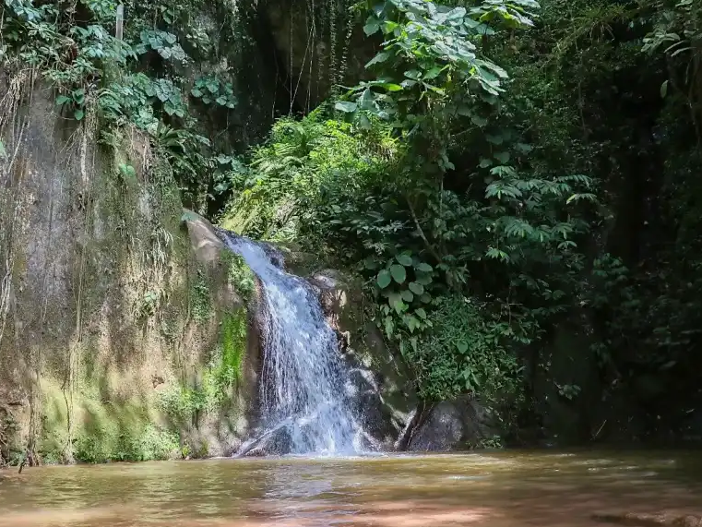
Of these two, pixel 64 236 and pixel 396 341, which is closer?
pixel 64 236

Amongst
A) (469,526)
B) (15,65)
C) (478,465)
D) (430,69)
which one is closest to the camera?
(469,526)

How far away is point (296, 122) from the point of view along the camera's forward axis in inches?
555

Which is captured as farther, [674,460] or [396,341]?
[396,341]

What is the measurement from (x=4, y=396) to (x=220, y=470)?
2492 mm

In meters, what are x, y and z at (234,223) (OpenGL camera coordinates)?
(-2.12, 0.72, -13.10)

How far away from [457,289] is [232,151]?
6.25m

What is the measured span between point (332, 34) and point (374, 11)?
5.20 m

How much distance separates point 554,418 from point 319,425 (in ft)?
12.0

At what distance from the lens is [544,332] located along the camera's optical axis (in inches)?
428

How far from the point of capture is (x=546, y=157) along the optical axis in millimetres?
11609

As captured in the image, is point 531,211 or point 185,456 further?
point 531,211

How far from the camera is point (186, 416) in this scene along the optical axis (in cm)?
812

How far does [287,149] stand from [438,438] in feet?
20.9

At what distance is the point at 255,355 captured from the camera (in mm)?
8744

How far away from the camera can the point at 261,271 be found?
32.5 ft

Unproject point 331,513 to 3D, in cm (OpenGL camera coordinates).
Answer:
(-10, -128, -368)

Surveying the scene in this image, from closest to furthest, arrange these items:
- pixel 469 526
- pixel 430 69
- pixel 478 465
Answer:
pixel 469 526 < pixel 478 465 < pixel 430 69

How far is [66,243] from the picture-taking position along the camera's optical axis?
788 cm

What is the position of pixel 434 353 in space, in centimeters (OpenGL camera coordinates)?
(117, -126, -1003)

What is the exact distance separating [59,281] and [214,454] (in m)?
2.55

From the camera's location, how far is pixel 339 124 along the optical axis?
538 inches

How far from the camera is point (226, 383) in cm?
847
